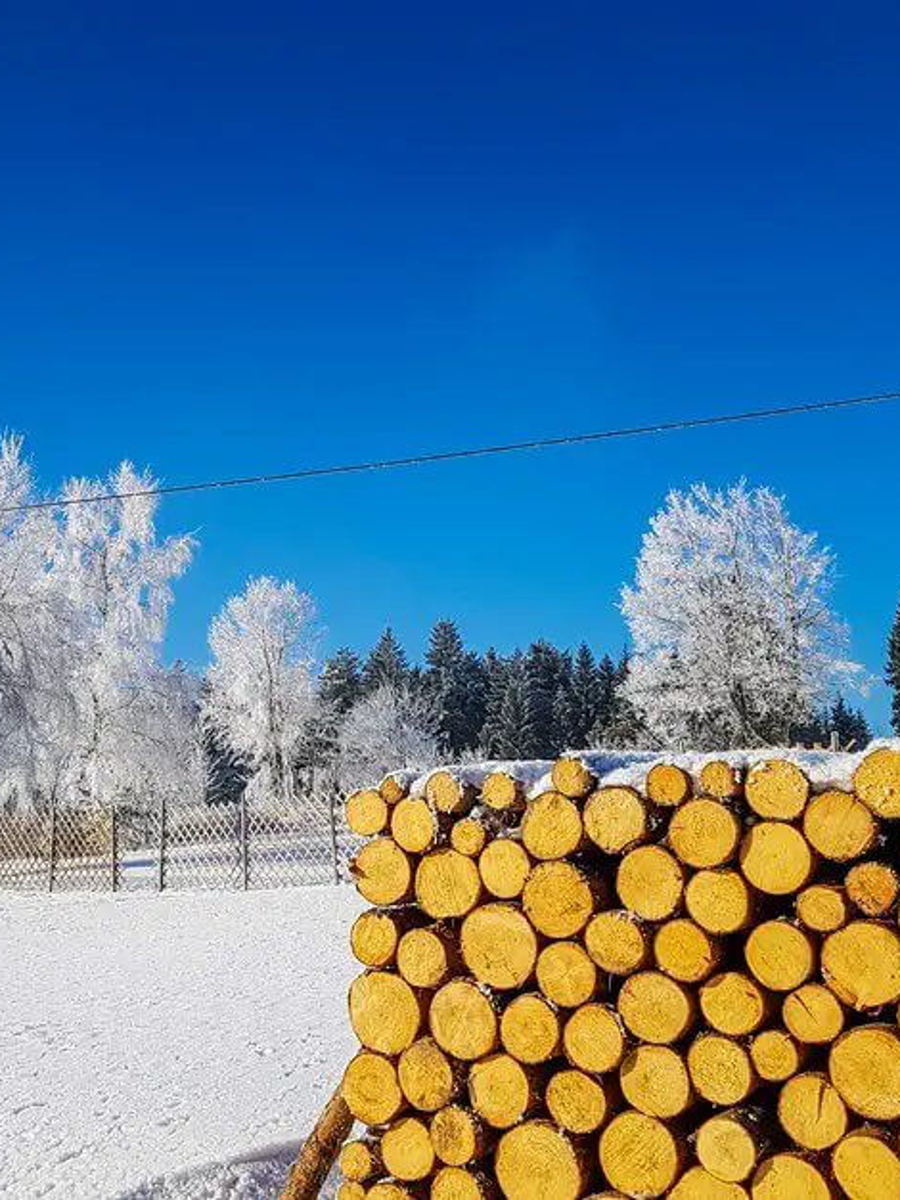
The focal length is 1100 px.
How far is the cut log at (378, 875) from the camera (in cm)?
367.2
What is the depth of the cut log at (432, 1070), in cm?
346.1
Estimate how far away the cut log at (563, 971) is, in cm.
327.1
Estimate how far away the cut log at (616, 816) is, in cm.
327.9
